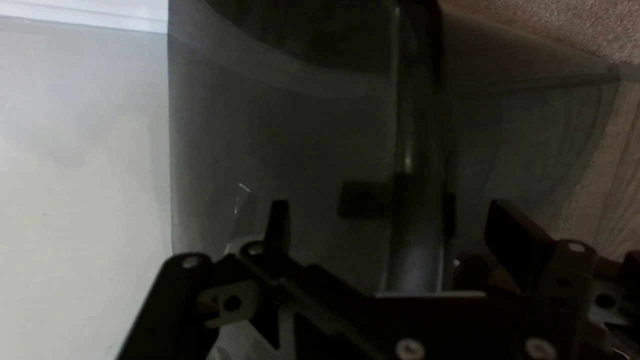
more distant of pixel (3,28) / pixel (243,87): pixel (3,28)
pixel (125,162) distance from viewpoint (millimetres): 418
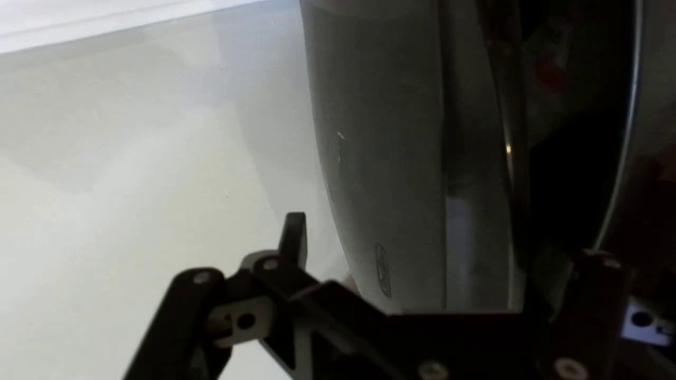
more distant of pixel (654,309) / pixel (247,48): pixel (247,48)
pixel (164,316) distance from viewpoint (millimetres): 92
